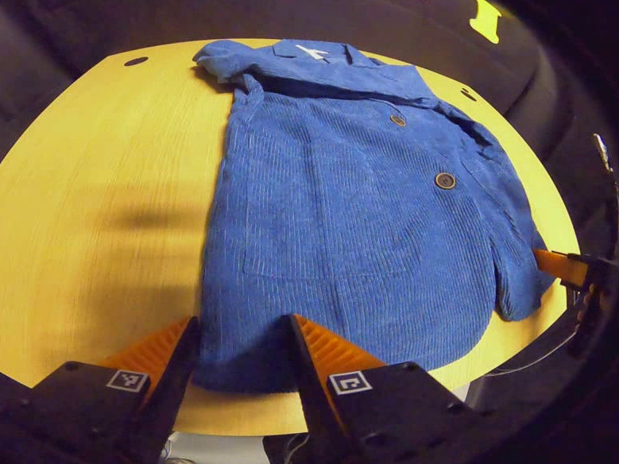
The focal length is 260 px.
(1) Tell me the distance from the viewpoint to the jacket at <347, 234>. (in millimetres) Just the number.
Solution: 200
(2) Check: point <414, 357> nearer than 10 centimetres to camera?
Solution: Nope.
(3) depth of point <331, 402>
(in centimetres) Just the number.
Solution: 6.6
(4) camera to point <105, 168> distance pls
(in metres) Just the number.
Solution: 0.186
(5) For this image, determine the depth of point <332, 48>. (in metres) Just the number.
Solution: 0.440
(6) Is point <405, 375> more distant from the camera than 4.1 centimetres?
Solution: Yep.
